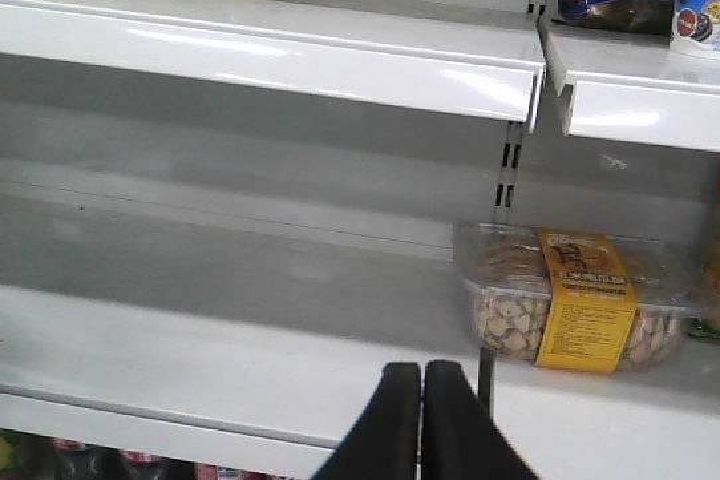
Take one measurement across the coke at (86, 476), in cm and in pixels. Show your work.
True span ≈ 7.5 cm
Edge pixels: (55, 477), (121, 475)
Apparent span = √((121 − 55)² + (477 − 475)²) = 66 px
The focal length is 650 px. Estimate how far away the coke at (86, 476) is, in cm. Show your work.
Depth = focal length × true span / apparent span = 650 × 7.5 / 66 = 73.9 cm
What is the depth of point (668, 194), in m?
0.740
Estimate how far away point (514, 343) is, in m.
0.613
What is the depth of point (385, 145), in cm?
76.4
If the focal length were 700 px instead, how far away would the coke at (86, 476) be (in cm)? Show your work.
Depth = focal length × true span / apparent span = 700 × 7.5 / 66 = 79.5 cm
